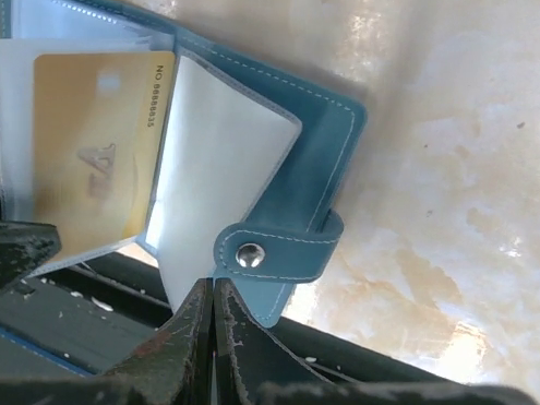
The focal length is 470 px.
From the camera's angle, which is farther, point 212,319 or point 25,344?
point 25,344

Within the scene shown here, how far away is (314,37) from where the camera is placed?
16.0cm

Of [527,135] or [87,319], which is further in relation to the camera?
[87,319]

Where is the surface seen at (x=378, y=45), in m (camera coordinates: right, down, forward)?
(0.034, -0.050, 0.155)

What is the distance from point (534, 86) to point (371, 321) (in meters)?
0.105

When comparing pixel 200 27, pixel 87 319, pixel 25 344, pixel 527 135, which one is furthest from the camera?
pixel 25 344

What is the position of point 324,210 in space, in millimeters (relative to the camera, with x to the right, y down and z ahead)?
(19, 3, 173)

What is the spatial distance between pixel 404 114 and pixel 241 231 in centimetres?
6.6

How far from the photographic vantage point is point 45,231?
155 millimetres

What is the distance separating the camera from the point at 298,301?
208mm

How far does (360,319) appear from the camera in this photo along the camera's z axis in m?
0.201

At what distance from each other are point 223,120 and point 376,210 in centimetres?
6.5

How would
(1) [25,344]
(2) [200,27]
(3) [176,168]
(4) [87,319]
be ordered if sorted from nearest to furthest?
(2) [200,27]
(3) [176,168]
(4) [87,319]
(1) [25,344]

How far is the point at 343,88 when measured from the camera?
0.164 meters

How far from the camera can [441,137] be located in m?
0.160

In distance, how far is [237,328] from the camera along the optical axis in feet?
0.323

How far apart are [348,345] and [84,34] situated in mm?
171

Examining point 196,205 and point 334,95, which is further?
point 196,205

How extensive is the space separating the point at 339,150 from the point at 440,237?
49 mm

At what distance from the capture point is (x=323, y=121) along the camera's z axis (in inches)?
6.45

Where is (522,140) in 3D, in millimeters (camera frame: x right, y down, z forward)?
(77, -19, 152)

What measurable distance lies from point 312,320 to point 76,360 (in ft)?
0.554

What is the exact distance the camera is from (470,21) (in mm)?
144
